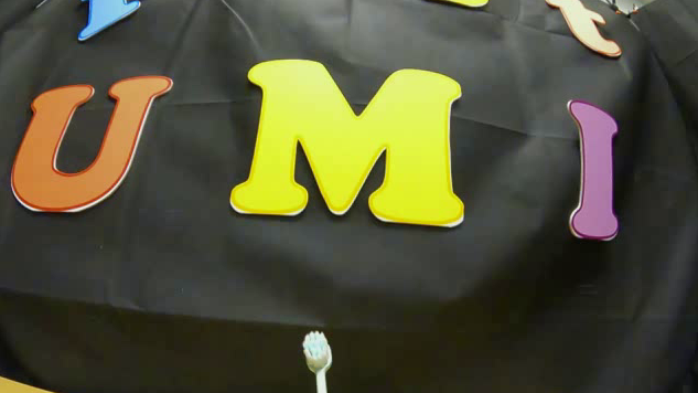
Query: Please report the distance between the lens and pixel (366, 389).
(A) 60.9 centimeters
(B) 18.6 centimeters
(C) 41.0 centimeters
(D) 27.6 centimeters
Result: C
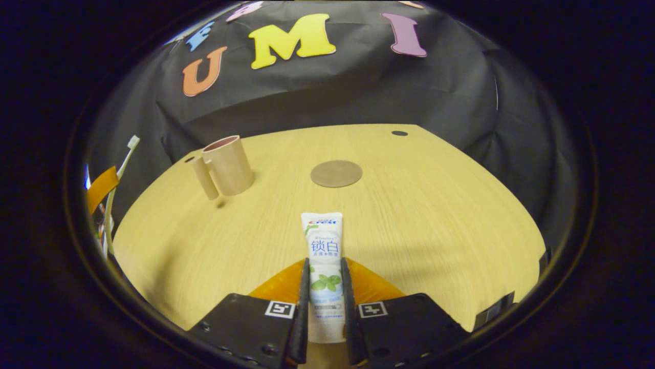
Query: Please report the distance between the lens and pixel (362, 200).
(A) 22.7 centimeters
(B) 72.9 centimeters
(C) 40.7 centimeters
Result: A
